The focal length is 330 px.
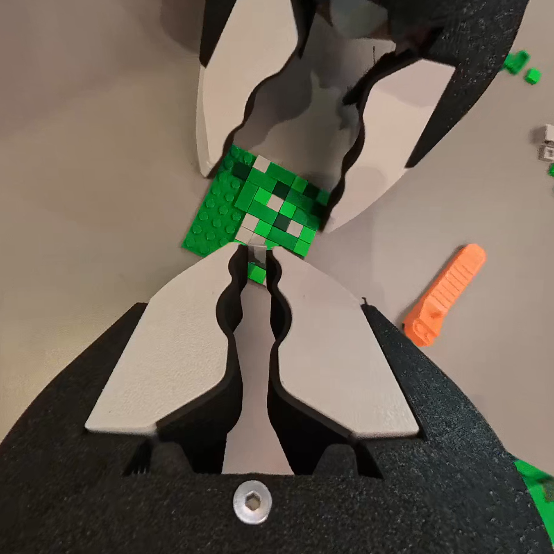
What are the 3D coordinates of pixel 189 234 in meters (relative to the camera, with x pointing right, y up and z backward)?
(-0.048, 0.023, -0.177)

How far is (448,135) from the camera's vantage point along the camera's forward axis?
216 mm

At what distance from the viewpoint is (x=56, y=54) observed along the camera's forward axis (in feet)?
0.55

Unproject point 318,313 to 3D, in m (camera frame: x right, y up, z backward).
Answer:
(0.011, -0.010, -0.092)

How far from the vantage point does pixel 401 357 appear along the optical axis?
8.1 centimetres

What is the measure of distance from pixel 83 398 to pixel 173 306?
0.03m

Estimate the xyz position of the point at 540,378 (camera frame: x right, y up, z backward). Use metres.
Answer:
(0.165, -0.064, -0.221)

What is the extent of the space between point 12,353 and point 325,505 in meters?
0.18

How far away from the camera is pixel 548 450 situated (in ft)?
0.72

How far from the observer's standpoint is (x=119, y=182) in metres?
0.17

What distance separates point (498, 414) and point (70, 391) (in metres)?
0.24

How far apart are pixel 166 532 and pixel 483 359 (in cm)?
22.1

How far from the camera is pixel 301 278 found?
10.6cm

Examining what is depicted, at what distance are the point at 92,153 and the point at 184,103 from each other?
0.188 feet

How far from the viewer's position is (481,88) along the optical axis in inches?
4.94

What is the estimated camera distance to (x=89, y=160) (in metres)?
0.17

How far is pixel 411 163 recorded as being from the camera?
0.487ft
